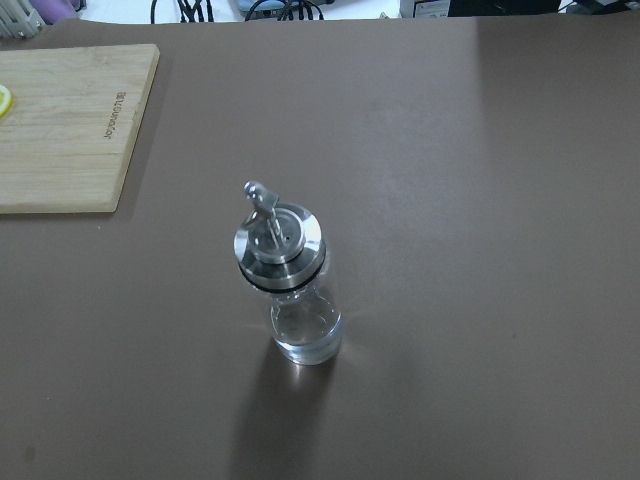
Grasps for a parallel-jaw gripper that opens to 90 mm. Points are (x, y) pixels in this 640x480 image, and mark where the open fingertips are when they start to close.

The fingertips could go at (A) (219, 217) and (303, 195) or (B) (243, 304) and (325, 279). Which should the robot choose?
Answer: A

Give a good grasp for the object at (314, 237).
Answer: [[224, 237], [302, 201]]

